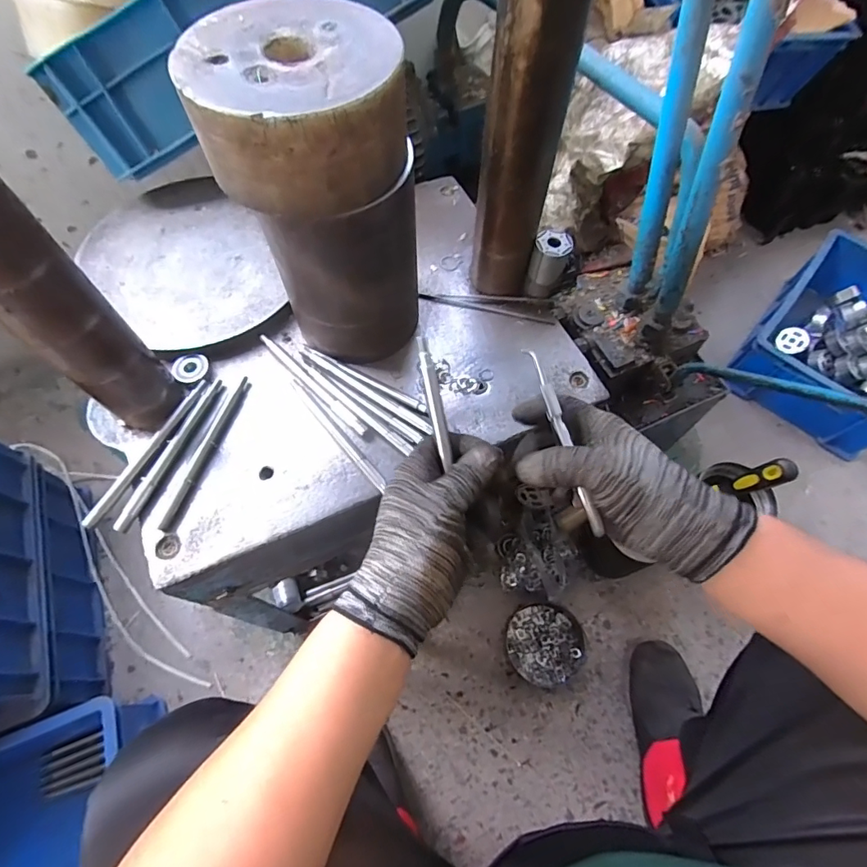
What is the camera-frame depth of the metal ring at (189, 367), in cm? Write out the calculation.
Opposite edges: (170, 369), (209, 369)
True size parallel to the image plane ≈ 3.9 cm
Size in pixels = 209 − 170 = 39 px
Focal length ≈ 480 px
Distance from the camera = focal length × true size ÷ size in pixels = 480 × 3.9 ÷ 39 = 48.0 cm
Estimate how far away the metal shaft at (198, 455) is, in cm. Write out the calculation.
Opposite edges: (247, 378), (160, 530)
True size parallel to the image plane ≈ 16.7 cm
Size in pixels = √((247 − 160)² + (530 − 378)²) = 175 px
Distance from the camera = focal length × true size ÷ size in pixels = 480 × 16.7 ÷ 175 = 45.8 cm
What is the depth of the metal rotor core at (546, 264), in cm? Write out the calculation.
Opposite edges: (558, 230), (540, 298)
True size parallel to the image plane ≈ 7.6 cm
Size in pixels = √((558 − 540)² + (298 − 230)²) = 70 px
Distance from the camera = focal length × true size ÷ size in pixels = 480 × 7.6 ÷ 70 = 52.1 cm
